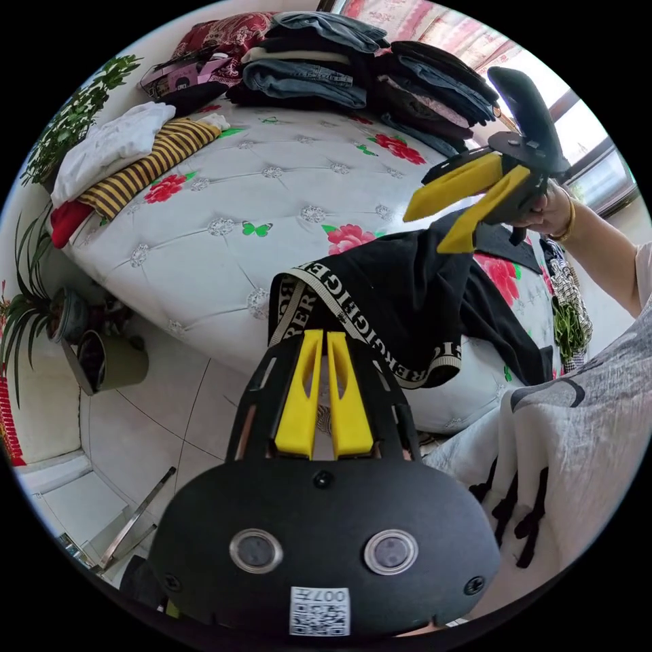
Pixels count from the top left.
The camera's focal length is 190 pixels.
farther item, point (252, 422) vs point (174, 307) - Point (174, 307).
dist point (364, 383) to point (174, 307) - 21.4 centimeters.
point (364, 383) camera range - 8.5 centimeters.
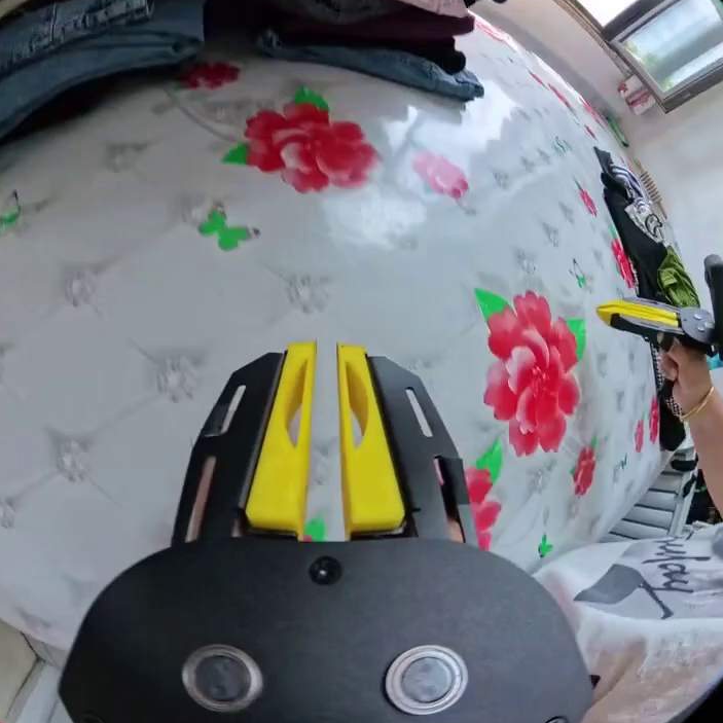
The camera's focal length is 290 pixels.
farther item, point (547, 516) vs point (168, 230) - Point (547, 516).
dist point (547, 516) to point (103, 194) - 61.6 centimeters.
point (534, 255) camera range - 35.3 centimeters.
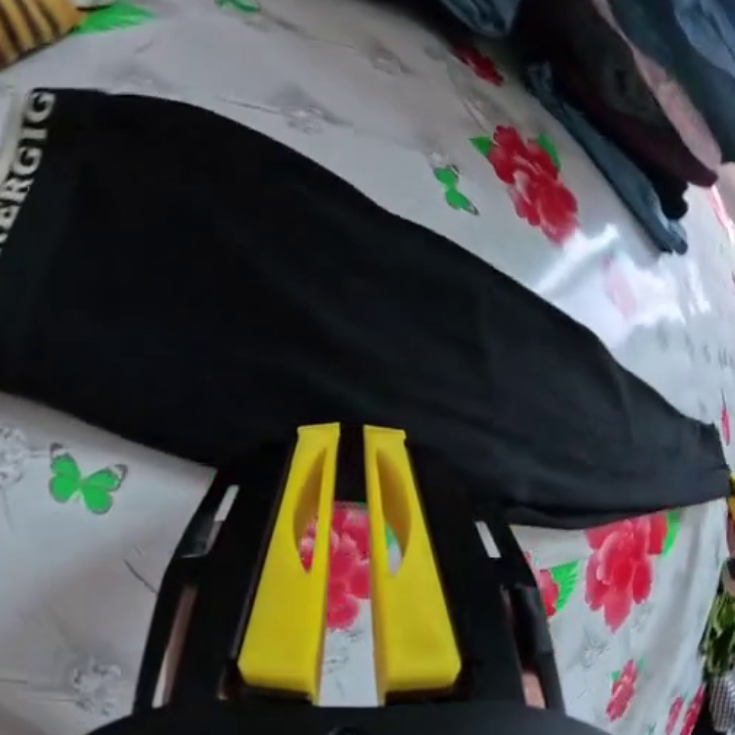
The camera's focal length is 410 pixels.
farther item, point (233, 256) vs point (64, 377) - Point (233, 256).
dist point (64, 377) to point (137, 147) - 14.4 centimeters.
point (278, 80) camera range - 26.5 centimeters.
